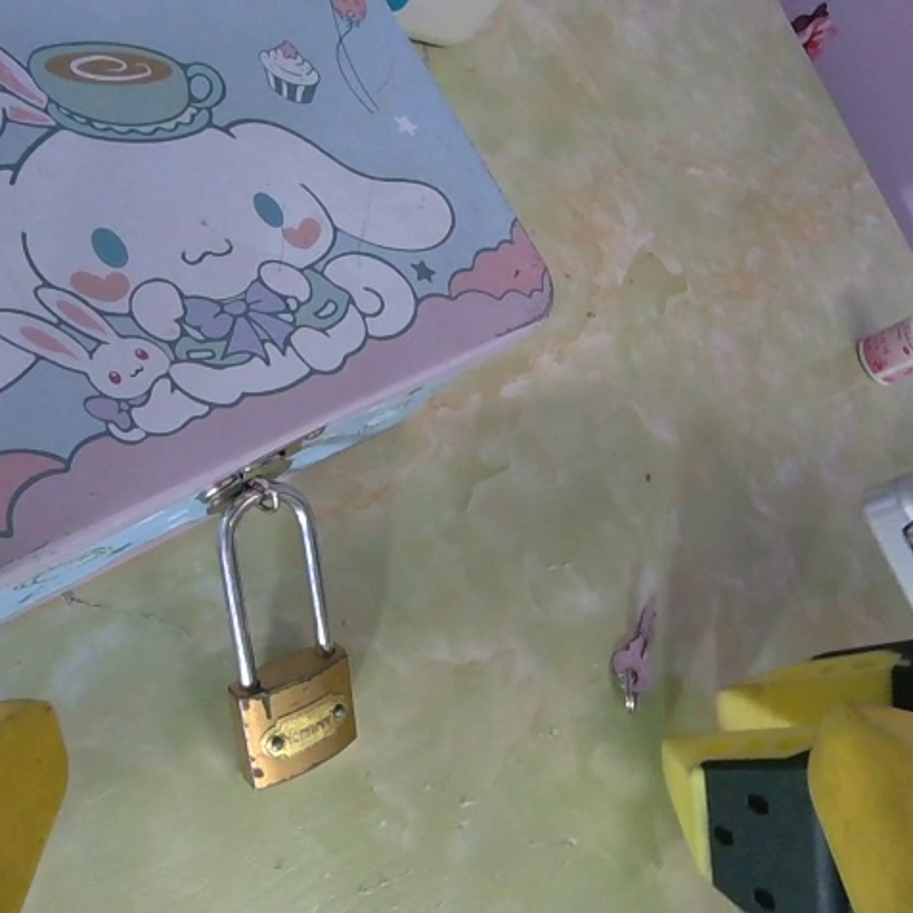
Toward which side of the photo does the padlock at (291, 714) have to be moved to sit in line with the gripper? Right.
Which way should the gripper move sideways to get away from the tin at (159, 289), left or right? Right.
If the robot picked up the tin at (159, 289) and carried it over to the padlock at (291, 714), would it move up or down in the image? Down.
